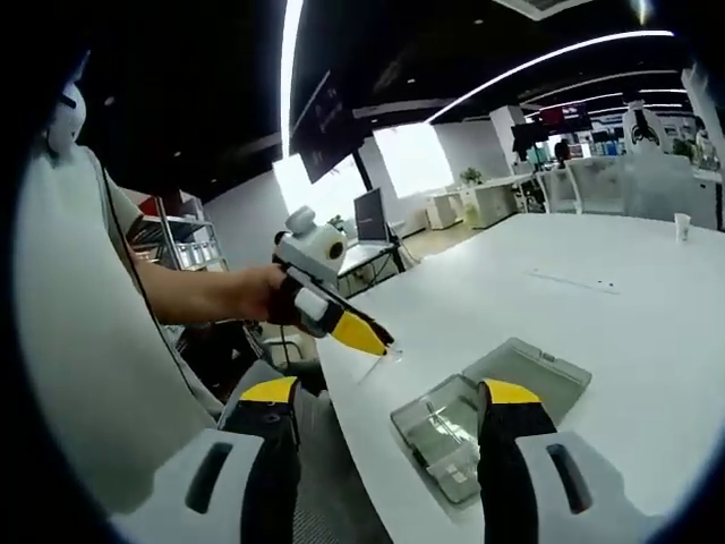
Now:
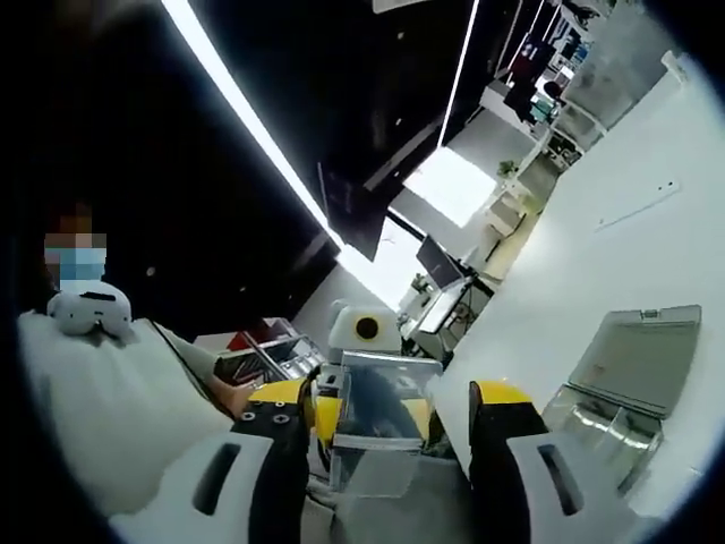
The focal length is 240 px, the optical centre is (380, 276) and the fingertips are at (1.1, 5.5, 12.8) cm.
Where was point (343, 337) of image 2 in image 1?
[317, 250]
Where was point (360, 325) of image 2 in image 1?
[334, 247]
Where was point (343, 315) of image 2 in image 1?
[324, 232]
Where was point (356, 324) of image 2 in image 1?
[332, 244]
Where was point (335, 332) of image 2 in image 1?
[311, 243]
